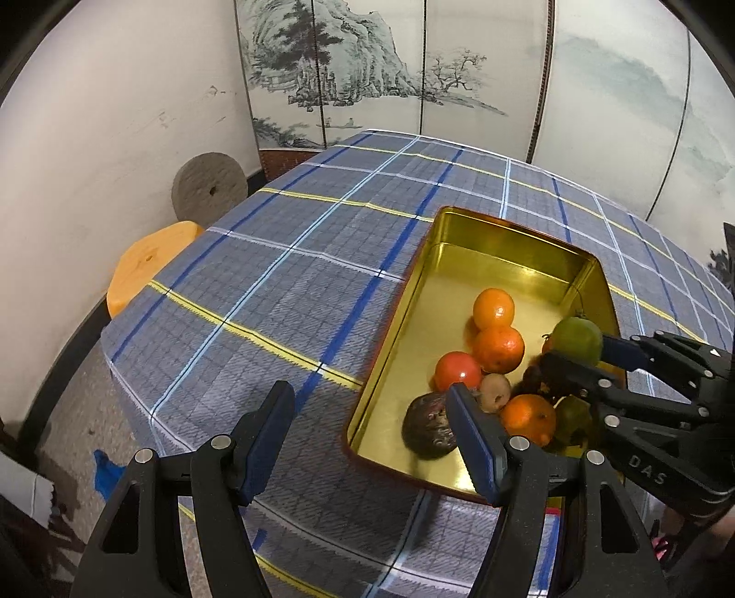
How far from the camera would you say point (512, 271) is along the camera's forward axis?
26.4 cm

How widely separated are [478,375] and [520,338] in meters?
0.041

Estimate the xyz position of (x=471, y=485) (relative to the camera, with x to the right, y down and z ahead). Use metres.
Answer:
(0.066, 0.111, 0.147)

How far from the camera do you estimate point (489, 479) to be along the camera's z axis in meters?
0.065

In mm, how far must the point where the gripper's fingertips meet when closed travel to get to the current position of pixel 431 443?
59

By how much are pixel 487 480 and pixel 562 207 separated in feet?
1.566

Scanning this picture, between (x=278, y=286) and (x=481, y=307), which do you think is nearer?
(x=481, y=307)

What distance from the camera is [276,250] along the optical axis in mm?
294

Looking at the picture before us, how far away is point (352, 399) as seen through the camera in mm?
188

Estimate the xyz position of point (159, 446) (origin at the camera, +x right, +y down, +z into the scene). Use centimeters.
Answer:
(-16.3, 10.6, 15.6)

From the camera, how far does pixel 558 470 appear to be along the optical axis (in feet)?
0.199

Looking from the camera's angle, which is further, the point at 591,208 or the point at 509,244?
the point at 591,208

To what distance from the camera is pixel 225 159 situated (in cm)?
123.4

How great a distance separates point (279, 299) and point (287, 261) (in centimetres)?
5.4

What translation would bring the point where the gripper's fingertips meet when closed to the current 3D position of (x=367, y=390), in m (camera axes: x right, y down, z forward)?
(0.000, 0.010, 0.023)

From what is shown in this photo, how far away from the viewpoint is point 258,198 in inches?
14.73

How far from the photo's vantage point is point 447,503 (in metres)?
0.140

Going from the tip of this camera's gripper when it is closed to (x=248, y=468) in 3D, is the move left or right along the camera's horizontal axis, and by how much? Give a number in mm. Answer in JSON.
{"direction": "left", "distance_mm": 33}

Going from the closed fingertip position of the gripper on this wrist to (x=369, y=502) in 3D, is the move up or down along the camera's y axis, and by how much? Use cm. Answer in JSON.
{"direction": "down", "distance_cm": 8.1}

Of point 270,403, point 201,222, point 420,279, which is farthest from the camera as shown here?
point 201,222

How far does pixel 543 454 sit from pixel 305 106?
5.032 ft

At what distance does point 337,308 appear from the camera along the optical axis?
0.786 ft

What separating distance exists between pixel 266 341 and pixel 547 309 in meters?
0.257

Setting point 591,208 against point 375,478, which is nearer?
point 375,478

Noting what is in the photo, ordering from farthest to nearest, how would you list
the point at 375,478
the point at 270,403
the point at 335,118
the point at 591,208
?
the point at 335,118, the point at 591,208, the point at 375,478, the point at 270,403

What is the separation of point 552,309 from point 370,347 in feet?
0.594

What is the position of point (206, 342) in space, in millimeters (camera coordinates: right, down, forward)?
(-142, 28, 219)
